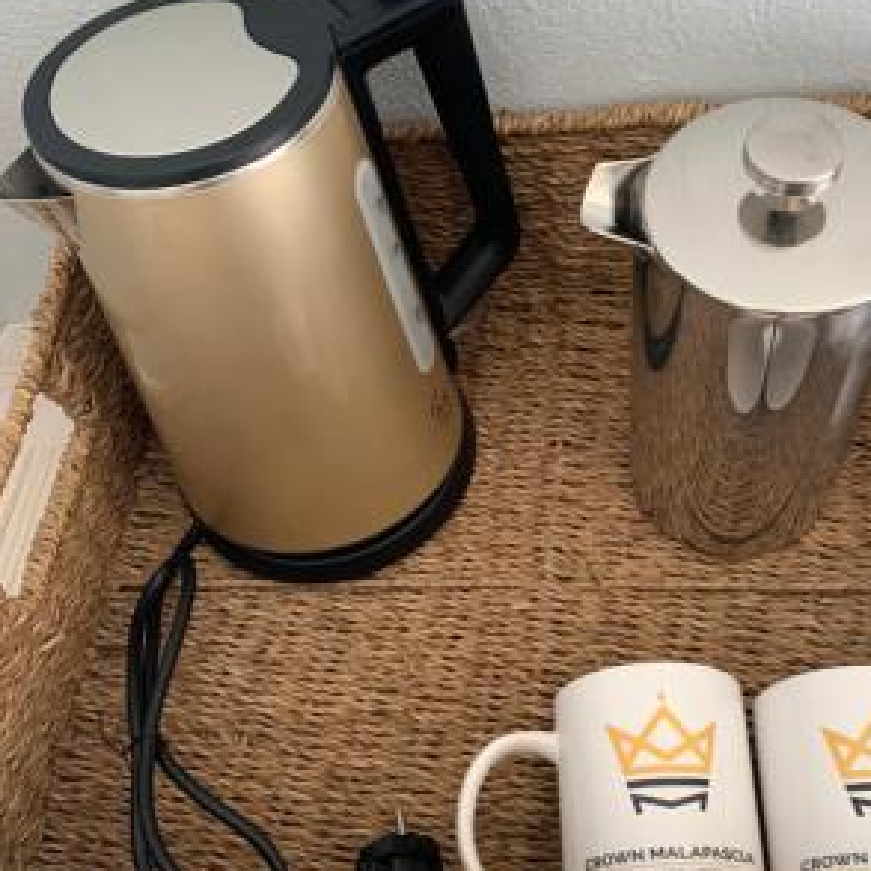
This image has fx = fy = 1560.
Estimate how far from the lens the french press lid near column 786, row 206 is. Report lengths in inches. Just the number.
23.1
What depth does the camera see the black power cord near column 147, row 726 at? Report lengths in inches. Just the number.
27.4
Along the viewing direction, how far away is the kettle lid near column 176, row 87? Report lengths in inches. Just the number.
22.8
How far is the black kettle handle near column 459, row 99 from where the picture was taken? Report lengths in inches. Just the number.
25.9
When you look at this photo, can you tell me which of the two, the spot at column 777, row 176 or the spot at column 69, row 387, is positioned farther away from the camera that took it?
spot at column 69, row 387
